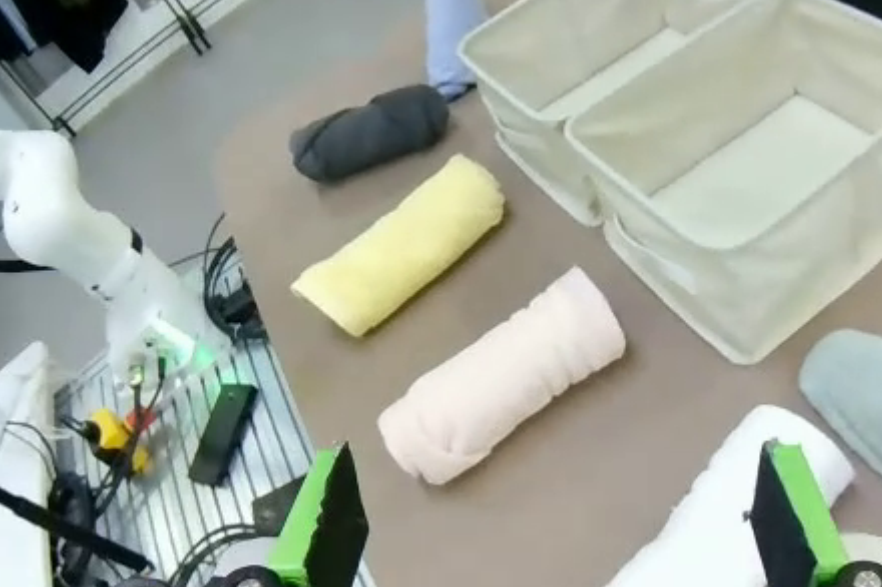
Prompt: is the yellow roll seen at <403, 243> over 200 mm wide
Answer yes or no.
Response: No

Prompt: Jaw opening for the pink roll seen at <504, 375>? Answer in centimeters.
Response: 7.7

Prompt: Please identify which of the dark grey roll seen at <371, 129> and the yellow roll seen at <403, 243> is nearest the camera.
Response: yellow roll

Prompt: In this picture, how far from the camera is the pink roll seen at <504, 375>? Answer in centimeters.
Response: 56.5

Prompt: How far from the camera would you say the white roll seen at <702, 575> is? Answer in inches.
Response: 16.5

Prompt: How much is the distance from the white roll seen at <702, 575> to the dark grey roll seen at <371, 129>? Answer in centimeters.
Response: 65.6

